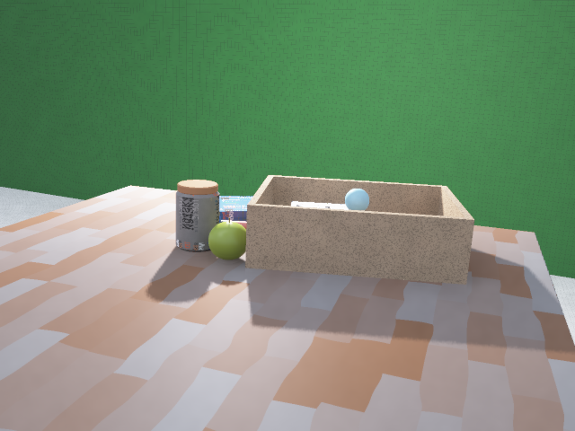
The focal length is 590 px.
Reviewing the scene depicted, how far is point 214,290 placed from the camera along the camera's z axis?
971mm

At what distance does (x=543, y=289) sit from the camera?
41.09 inches

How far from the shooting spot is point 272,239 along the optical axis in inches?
41.94

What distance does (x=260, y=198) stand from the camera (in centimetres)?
113.5

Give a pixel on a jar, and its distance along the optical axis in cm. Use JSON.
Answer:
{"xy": [196, 214], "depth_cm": 113.4}

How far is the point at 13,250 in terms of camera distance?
1119 mm

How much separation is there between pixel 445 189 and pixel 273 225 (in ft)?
1.420

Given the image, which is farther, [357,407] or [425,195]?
[425,195]

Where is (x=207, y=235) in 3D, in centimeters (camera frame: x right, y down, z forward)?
(-15.8, 4.0, 115.2)

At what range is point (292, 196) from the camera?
133.6 cm

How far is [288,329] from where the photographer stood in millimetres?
843

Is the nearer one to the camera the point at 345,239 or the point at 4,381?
the point at 4,381

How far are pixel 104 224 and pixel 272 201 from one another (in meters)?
0.381

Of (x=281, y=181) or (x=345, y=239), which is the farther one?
(x=281, y=181)

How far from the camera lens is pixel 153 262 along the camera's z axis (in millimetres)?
1090

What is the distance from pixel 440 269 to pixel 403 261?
67 mm

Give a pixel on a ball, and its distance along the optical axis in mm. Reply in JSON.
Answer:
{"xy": [357, 199], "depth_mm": 1159}

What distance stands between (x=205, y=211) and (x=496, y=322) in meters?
0.562

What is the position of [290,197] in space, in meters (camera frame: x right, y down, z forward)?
(0.007, -0.040, 1.338)
